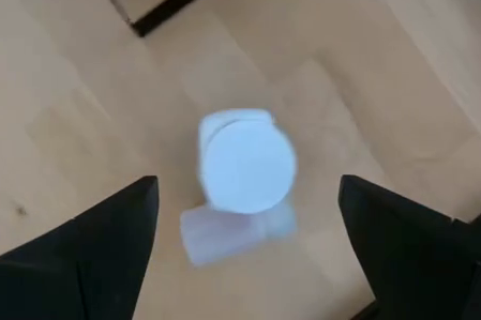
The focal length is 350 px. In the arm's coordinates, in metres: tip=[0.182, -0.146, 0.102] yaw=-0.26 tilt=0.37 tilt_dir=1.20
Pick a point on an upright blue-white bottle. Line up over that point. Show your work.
Upright blue-white bottle: at (244, 166)
Spot straight below the gripper: (236, 175)
Offset right in the picture ≈ 0.003 m
Offset up in the picture ≈ 0.003 m
Picture right, in the arm's axes = (cos(yaw), sin(yaw)) = (cos(-0.26), sin(-0.26)) = (0.966, -0.257)
Picture up, in the arm's axes = (-sin(yaw), cos(yaw)) = (0.257, 0.966)
Move = offset right × picture right + offset up × picture up = 0.003 × (0.966, -0.257) + 0.003 × (0.257, 0.966) = (0.004, 0.002) m
New position = tip + move = (0.182, -0.146) + (0.004, 0.002) = (0.186, -0.144) m
Distance to move = √(0.004² + 0.002²) = 0.004 m
Lined up before the move (within 0.02 m)? 0.004 < 0.02, so yes
